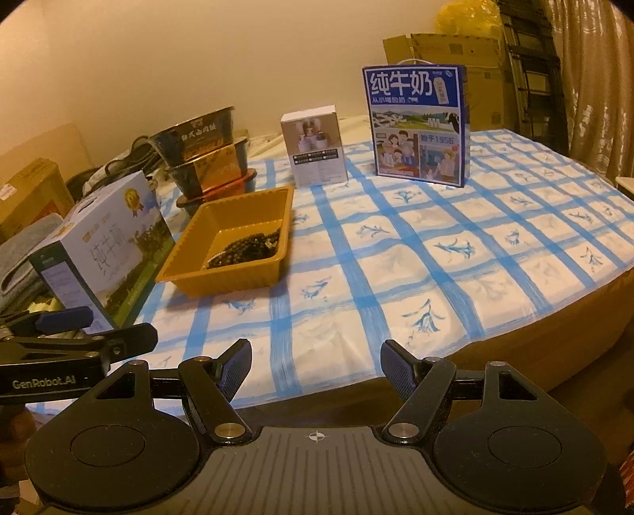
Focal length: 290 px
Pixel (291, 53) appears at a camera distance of 45.9 in.
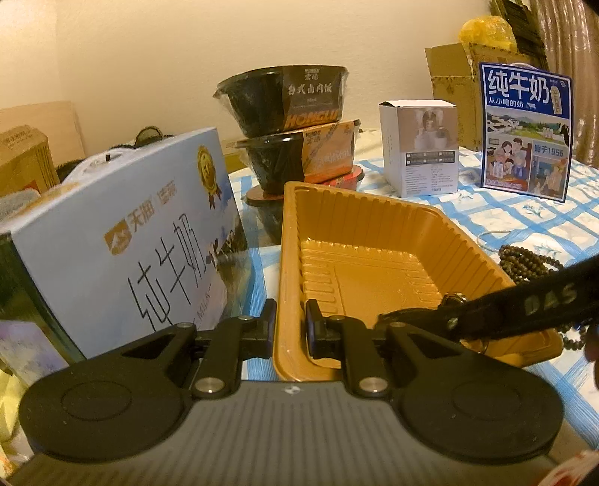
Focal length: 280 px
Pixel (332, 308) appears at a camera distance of 9.3 in.
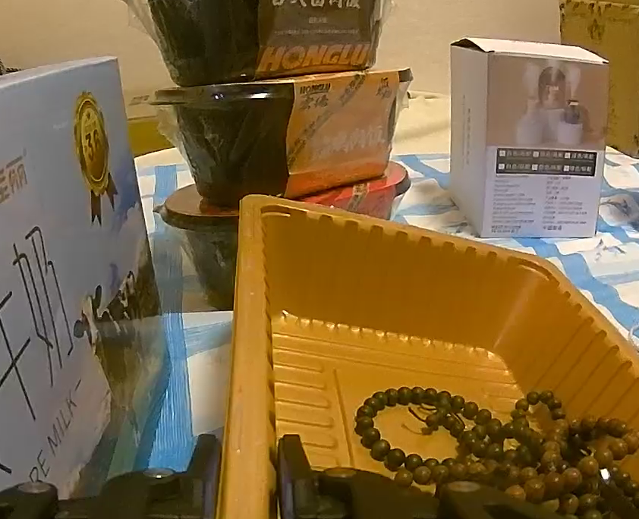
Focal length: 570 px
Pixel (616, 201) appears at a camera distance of 26.4 in.
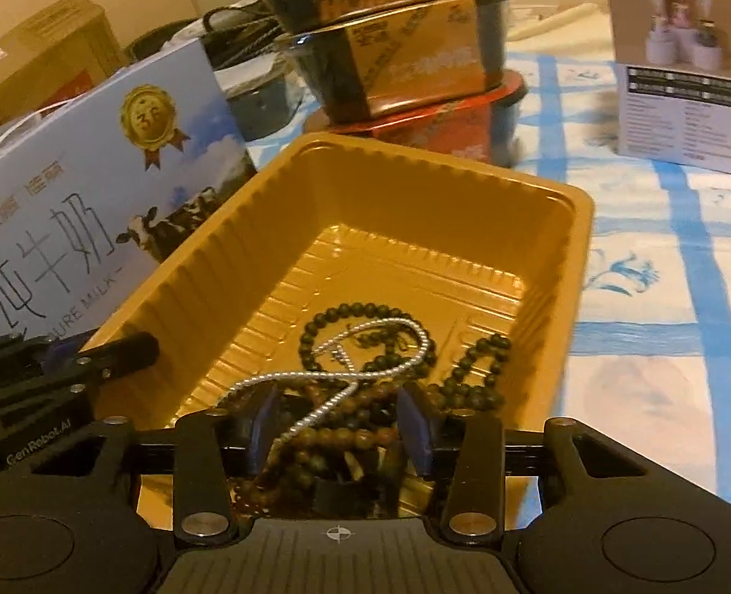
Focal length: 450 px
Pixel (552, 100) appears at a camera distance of 20.5 in.
